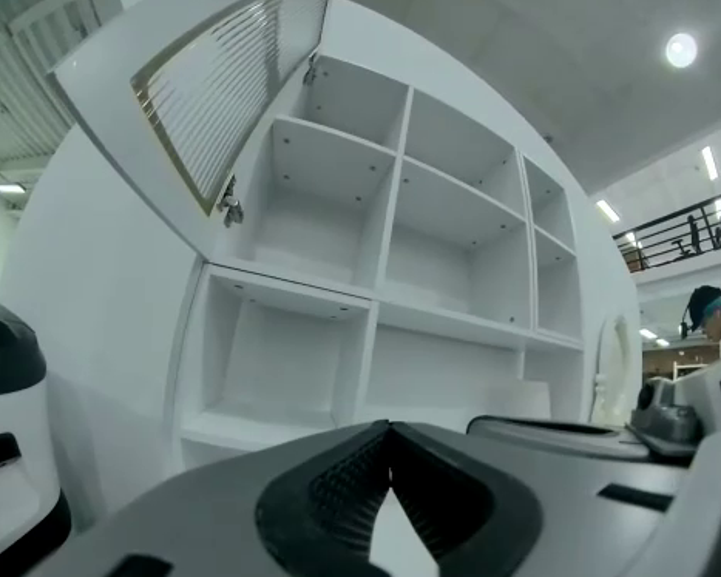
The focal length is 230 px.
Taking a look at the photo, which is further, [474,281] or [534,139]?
[534,139]

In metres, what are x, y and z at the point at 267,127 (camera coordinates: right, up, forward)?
(-0.190, 0.322, 0.411)

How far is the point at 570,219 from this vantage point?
64.3 cm

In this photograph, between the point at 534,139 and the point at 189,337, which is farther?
the point at 534,139

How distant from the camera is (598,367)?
2.761 ft

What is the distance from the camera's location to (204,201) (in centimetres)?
27.7

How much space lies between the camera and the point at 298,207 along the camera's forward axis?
0.650m

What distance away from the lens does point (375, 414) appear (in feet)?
1.906

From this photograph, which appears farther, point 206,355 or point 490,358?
point 490,358

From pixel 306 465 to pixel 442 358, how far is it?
2.196 feet

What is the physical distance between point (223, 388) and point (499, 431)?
55.8 cm

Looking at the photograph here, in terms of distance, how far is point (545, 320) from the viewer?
660mm

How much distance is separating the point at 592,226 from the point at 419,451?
76.67 inches

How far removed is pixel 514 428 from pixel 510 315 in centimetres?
53.2

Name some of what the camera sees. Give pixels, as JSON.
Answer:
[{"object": "louvered cabinet door", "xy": [220, 93]}]

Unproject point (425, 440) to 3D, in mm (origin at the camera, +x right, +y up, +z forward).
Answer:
(25, -62, 82)

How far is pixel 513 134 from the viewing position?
1103 millimetres

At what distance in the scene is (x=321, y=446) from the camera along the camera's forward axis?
0.079m
